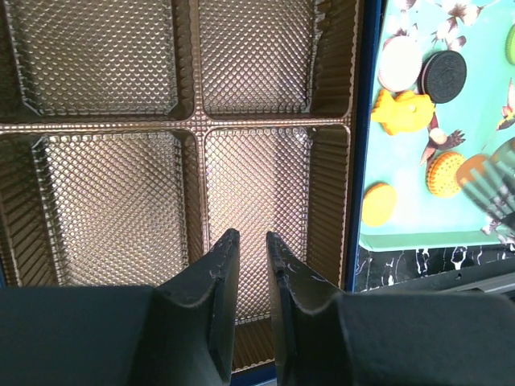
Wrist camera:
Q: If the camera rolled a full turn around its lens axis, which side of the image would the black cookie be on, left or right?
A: right
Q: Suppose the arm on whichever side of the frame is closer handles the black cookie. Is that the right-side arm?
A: yes
